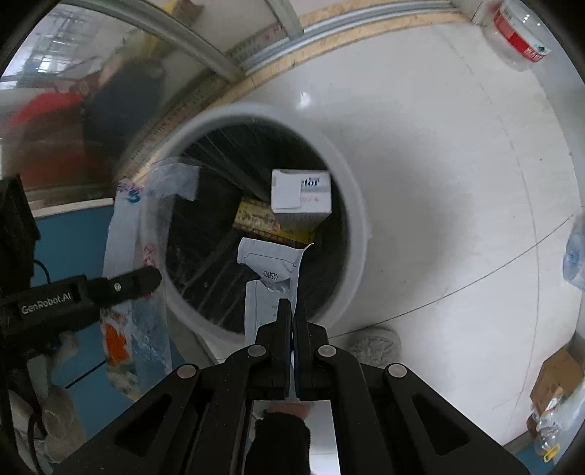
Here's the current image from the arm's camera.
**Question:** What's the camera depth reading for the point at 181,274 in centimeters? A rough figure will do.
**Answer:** 26 centimetres

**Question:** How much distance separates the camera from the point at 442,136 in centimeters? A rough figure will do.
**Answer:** 33 centimetres

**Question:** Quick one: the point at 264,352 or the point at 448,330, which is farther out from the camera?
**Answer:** the point at 448,330

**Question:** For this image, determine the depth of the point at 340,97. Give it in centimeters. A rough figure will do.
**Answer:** 37 centimetres

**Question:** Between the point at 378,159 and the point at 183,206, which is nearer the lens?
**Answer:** the point at 183,206

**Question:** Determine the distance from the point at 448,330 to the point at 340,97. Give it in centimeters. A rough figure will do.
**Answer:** 56 centimetres

